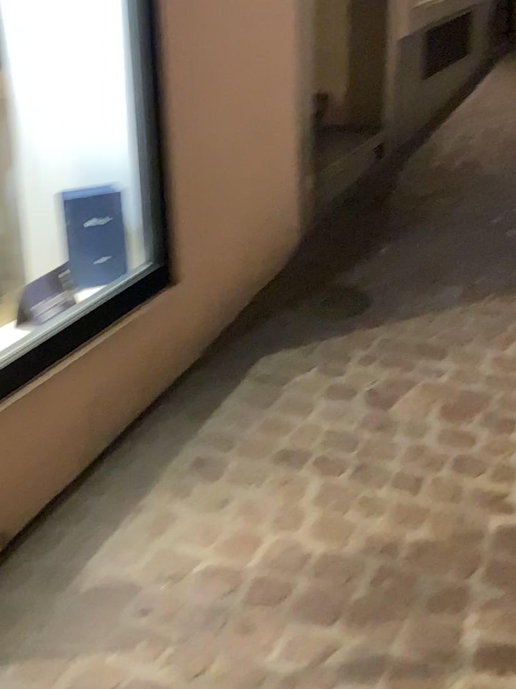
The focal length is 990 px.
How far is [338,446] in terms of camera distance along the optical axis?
2.44 m

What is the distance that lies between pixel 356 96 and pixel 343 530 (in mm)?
2868

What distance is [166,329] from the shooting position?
270cm

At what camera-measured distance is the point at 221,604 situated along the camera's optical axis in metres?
1.93

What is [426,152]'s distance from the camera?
4.65m

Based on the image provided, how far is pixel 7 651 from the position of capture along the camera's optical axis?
71.5 inches

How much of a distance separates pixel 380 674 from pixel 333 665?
0.27ft

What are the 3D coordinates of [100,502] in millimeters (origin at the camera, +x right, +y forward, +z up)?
(-354, 2242, -353)

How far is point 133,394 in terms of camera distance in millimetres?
2569

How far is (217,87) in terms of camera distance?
2843 millimetres

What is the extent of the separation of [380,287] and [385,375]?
61 centimetres

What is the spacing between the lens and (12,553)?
6.81 ft

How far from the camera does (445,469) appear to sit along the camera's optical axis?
233 centimetres

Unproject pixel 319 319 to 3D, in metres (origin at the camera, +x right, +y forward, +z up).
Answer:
(0.19, 3.12, 0.08)

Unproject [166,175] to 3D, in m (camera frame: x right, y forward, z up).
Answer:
(-0.25, 2.63, 0.45)
